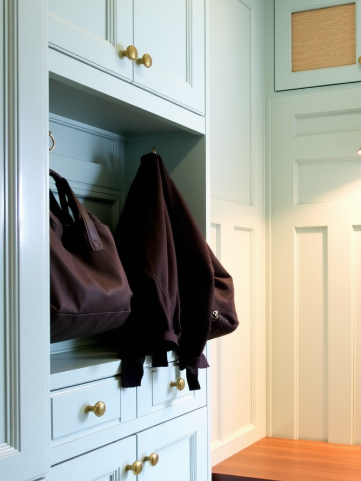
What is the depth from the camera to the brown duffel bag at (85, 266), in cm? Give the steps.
Edge pixels: (53, 170), (55, 342)
True span across the view ≈ 37.5 cm
Span in the image = sqrt((55 - 53)^2 + (342 - 170)^2) = 172 px
Focal length ≈ 680 px
Distance = focal length * true span / span in the image = 680 * 37.5 / 172 = 148.3 cm
